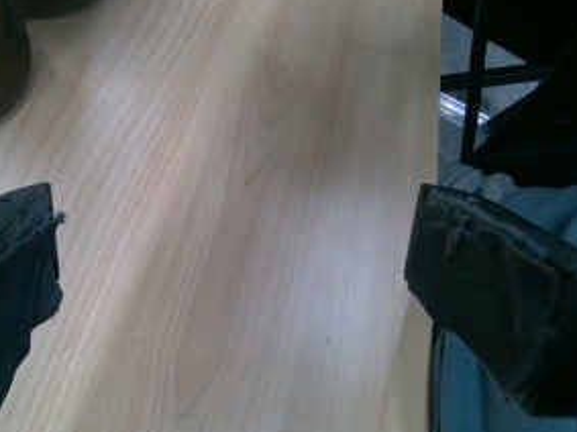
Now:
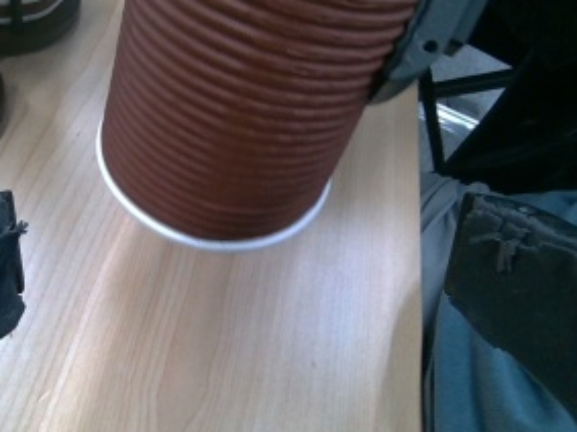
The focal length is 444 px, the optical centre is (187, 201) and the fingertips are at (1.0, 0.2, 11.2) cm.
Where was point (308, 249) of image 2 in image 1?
[326, 228]
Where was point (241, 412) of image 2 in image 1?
[255, 382]
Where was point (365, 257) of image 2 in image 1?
[382, 239]
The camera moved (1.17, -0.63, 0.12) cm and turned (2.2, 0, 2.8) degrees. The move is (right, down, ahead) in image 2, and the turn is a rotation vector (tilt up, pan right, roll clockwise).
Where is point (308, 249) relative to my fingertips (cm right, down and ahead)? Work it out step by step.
Same point in image 1: (326, 228)
Lens distortion: small
With the camera's turn undone = (326, 228) rotated by (-2.2, 0, -2.8) degrees = (328, 238)
Shift in x = 328 - 308 = 20 px
Pixels from centre = 328 - 187 = 141 px
Depth = (focal length · move right - pixels from centre · move ahead) / shift = (444 · 1.17 - 141 · 0.12) / 20 = (519.48 - 16.92) / 20 = 502.56 / 20 = 25.1 cm
Right of the camera = (x - centre x) · depth / focal length = (308 - 187) · 25.1 / 444 = 6.8 cm
Down from the camera = (y - centre y) · depth / focal length = (249 - 201) · 25.1 / 444 = 2.7 cm
From the fingertips = (right, down, depth) - fingertips = (6.8, 2.7, 25.1) - (1.0, 0.2, 11.2) = (5.8, 2.5, 13.9) cm
Between the fingers? no
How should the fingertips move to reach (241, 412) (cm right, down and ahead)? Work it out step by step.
Same point in image 1: (255, 382)
Lens distortion: small
With the camera's turn undone = (255, 382) rotated by (-2.2, 0, -2.8) degrees = (265, 399)
Shift in x = 265 - 241 = 24 px
Pixels from centre = 265 - 187 = 78 px
Depth = (focal length · move right - pixels from centre · move ahead) / shift = (444 · 1.17 - 78 · 0.12) / 24 = (519.48 - 9.36) / 24 = 510.12 / 24 = 21.3 cm
Right of the camera = (x - centre x) · depth / focal length = (241 - 187) · 21.3 / 444 = 2.6 cm
Down from the camera = (y - centre y) · depth / focal length = (412 - 201) · 21.3 / 444 = 10.1 cm
From the fingertips = (right, down, depth) - fingertips = (2.6, 10.1, 21.3) - (1.0, 0.2, 11.2) = (1.6, 9.9, 10.1) cm
Between the fingers? no
